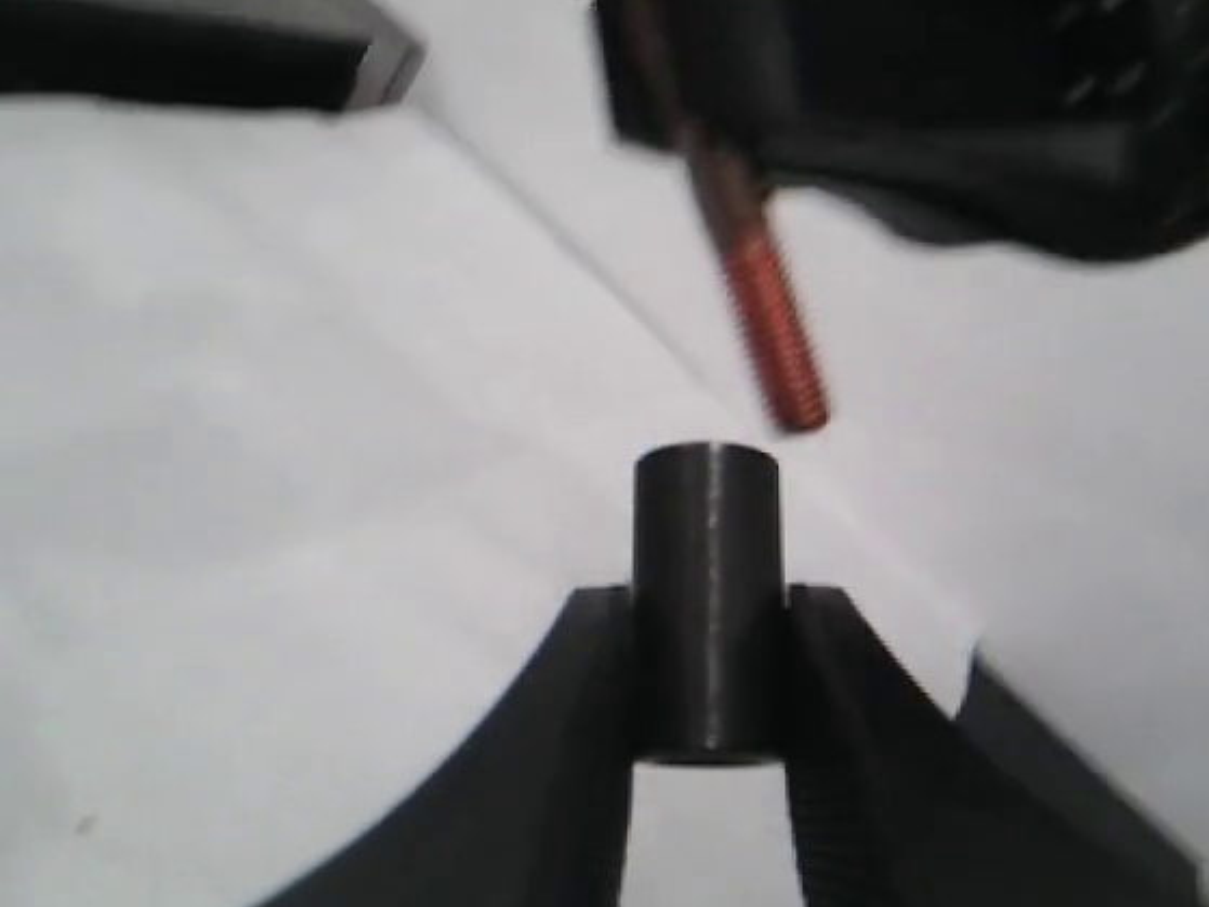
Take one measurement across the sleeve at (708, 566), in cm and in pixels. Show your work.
True size ≈ 3.4 cm
Endpoints: (708, 442), (708, 765)
Size in pixels = 765 - 442 = 323 px
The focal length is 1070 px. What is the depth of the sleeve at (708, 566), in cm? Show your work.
Depth = focal length × true size / size in pixels = 1070 × 3.4 / 323 = 11.3 cm
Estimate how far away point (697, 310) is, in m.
0.808
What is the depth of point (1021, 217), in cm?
13.9
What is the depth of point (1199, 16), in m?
0.131
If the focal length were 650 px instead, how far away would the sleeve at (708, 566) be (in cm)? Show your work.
Depth = focal length × true size / size in pixels = 650 × 3.4 / 323 = 6.8 cm
